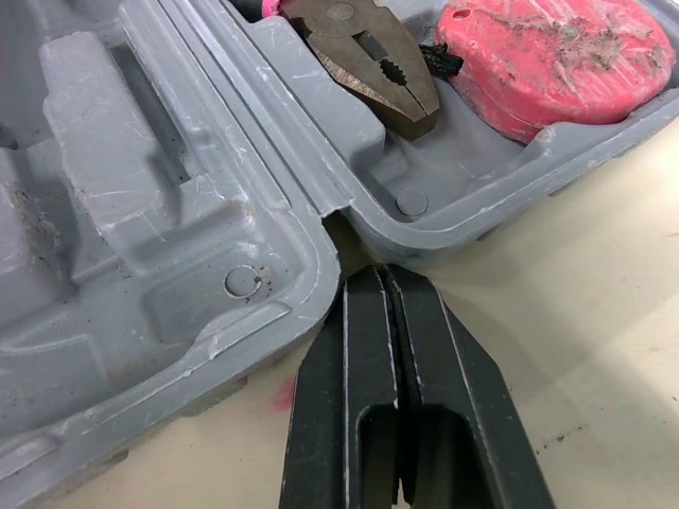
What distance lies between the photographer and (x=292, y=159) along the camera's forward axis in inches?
3.73

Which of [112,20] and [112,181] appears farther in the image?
[112,20]

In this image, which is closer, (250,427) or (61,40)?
(250,427)

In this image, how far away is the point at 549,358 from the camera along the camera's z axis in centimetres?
9.4

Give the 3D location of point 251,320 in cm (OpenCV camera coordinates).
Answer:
(-1.6, 1.2, 7.5)

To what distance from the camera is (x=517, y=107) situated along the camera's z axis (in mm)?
105

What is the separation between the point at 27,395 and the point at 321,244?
6.6 cm

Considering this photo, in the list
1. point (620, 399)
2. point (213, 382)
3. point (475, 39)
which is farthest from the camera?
point (475, 39)

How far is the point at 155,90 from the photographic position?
11.4cm

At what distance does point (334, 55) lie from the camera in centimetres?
11.1

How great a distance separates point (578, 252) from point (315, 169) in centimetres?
6.9

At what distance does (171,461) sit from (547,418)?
0.08 meters

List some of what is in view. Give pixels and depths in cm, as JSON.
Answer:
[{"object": "pink tape measure", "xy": [552, 57], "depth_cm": 10.7}]

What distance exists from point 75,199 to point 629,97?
0.14 meters

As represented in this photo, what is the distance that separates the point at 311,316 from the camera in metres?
0.07

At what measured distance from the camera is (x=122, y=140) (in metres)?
0.10

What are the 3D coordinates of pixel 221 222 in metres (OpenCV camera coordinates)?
(-0.028, -0.008, 0.097)

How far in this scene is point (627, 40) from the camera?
0.363 feet
